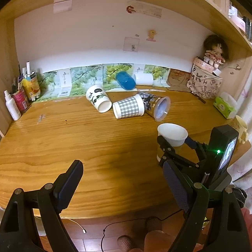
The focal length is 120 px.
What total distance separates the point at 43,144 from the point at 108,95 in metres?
0.325

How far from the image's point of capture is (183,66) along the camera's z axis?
59.7cm

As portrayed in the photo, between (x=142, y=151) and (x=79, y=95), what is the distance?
14.11 inches

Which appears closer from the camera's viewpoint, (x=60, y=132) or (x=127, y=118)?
(x=60, y=132)

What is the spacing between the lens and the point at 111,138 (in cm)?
33.8

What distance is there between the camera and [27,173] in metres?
0.216

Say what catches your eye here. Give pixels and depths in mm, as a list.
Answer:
- paper cup (172, 132): 257 mm
- desk (63, 139): 313 mm

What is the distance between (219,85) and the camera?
55.7 cm

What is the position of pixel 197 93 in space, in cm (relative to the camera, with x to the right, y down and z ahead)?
(43.2, -20.3, 61.5)

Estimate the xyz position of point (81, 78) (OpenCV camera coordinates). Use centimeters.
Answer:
(-21.6, -23.5, 52.9)

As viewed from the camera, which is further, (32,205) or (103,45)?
(103,45)

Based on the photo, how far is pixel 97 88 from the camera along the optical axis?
40.1 centimetres

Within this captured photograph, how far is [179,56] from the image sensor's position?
54.7cm

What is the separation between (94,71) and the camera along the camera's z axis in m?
0.518

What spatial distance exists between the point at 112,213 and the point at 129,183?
8.2 centimetres

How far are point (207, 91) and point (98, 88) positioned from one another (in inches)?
24.68

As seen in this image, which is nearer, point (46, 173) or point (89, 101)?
point (46, 173)

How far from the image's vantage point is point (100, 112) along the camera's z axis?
40.3 centimetres
